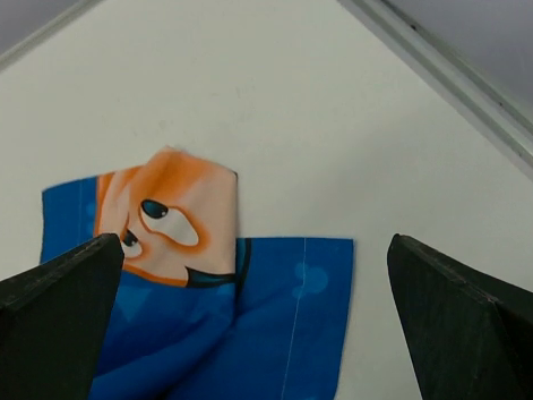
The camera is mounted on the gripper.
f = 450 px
tcp to the placemat at pixel (223,366) along the approach axis, how far
Answer in inches. Spell it out. -> two inches
To get my fingers lined up with the placemat at pixel (223,366), which way and how far do I move sideways? Answer in inches. Spell it out. -> one inch to the left
